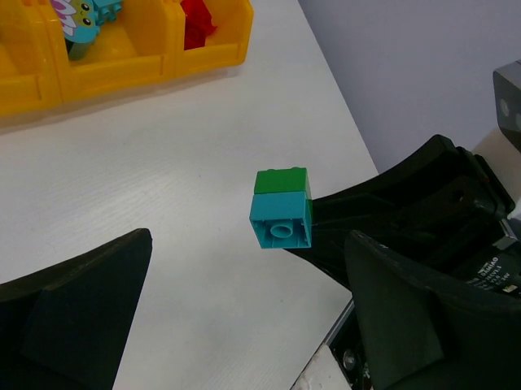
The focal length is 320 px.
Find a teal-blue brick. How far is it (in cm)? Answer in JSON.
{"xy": [279, 214], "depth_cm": 17.6}
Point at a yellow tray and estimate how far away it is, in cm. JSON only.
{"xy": [138, 49], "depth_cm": 34.9}
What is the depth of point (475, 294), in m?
0.075
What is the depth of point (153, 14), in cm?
31.2
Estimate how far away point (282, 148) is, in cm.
48.3
